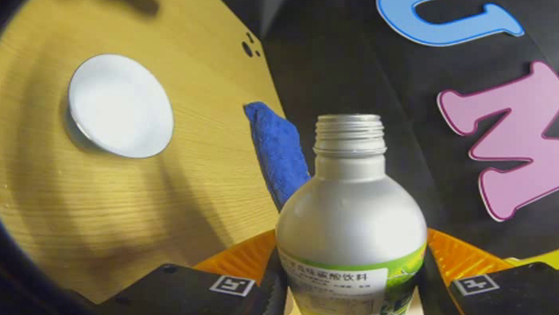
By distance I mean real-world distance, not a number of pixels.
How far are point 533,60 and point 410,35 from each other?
0.30 metres

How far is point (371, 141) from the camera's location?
0.09m

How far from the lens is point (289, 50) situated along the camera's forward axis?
1.964 feet

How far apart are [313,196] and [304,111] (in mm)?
526

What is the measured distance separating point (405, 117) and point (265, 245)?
0.46m

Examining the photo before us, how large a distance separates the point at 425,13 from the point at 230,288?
2.015 feet

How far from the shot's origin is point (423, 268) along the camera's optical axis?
3.41 inches

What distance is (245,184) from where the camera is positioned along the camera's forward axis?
1.093 ft

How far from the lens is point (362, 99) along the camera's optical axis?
513 millimetres

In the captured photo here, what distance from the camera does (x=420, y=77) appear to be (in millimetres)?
438

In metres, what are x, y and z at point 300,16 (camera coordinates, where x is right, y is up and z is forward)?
(0.031, 0.401, 0.546)

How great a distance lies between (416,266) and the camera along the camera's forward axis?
3.19 inches

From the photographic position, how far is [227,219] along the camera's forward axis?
0.27 metres

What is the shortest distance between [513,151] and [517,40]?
0.29 meters

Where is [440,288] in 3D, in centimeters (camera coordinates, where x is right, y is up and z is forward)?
(5.3, -5.7, 6.6)

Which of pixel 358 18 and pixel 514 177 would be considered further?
pixel 358 18

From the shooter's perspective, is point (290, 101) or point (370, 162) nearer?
point (370, 162)

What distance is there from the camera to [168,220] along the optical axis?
19.5 cm

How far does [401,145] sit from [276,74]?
1.234 feet

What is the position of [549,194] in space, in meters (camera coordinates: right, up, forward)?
(0.537, -0.113, 0.288)

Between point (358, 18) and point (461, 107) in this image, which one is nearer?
point (461, 107)
